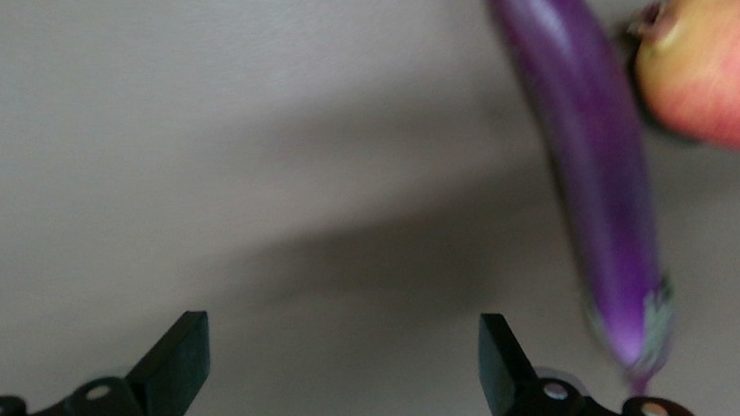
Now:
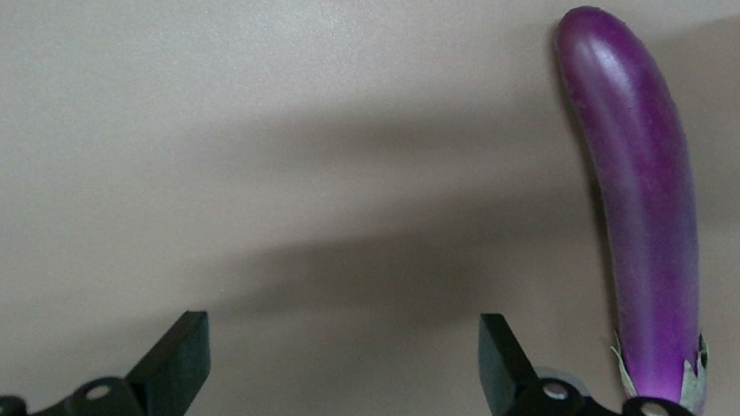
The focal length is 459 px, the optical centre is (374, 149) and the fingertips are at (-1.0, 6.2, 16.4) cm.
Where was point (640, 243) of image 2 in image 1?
[590, 183]
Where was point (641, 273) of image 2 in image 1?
[595, 213]
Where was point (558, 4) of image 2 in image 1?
out of view
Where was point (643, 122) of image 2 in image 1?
[576, 59]
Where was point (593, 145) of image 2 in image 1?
[535, 92]
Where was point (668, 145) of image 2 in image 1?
[603, 80]
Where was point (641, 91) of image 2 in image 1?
[570, 28]
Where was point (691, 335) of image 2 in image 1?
[650, 269]
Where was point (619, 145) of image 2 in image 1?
[556, 86]
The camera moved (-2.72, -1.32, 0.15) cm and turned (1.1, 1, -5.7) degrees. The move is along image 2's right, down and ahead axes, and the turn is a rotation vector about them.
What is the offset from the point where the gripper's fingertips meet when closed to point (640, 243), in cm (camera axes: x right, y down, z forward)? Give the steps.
Match in image 1: (590, 183)
Lens distortion: small
Corrected for the turn = (590, 183) rotated by (-1.1, -1, 5.7) degrees = (576, 212)
Shift in x = 576 - 640 = -64 px
Pixels from centre = 576 - 374 = 202 px
Depth = (focal length · move right - pixels from centre · move ahead) / shift = (459 · (-2.72) - 202 · 0.15) / (-64) = (-1248.48 - 30.3) / (-64) = -1278.78 / (-64) = 20.0 cm
Right of the camera ≈ 11.7 cm
Down from the camera ≈ 4.2 cm
From the fingertips = (right, down, depth) - fingertips = (11.7, 4.2, 20.0) - (-1.0, 6.2, 16.4) = (12.7, -2.0, 3.6) cm
Between the fingers? no
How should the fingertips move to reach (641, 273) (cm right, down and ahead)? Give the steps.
Match in image 1: (595, 213)
Lens distortion: small
Corrected for the turn = (595, 213) rotated by (-1.1, -1, 5.7) degrees = (578, 243)
Shift in x = 578 - 641 = -63 px
Pixels from centre = 578 - 374 = 204 px
Depth = (focal length · move right - pixels from centre · move ahead) / shift = (459 · (-2.72) - 204 · 0.15) / (-63) = (-1248.48 - 30.6) / (-63) = -1279.08 / (-63) = 20.3 cm
Right of the camera ≈ 12.0 cm
Down from the camera ≈ 5.6 cm
From the fingertips = (right, down, depth) - fingertips = (12.0, 5.6, 20.3) - (-1.0, 6.2, 16.4) = (13.0, -0.6, 3.9) cm
Between the fingers? no
